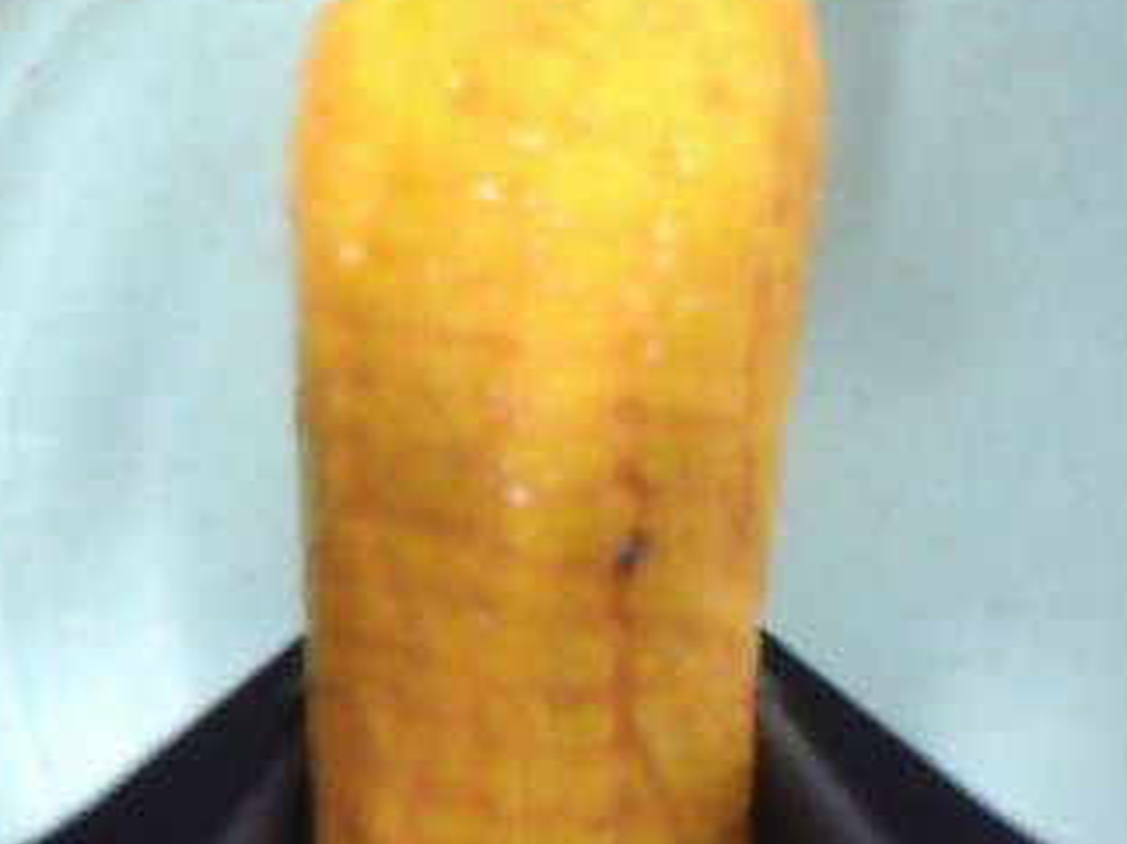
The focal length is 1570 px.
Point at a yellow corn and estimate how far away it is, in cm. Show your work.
Pixel: (558, 124)
Edges: (309, 534), (768, 534)
Size in the image = 768 − 309 = 459 px
True size ≈ 3.2 cm
Distance from the camera = focal length × true size / size in the image = 1570 × 3.2 / 459 = 10.9 cm
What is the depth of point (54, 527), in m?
0.148
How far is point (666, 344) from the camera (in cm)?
10.5
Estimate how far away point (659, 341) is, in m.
0.105
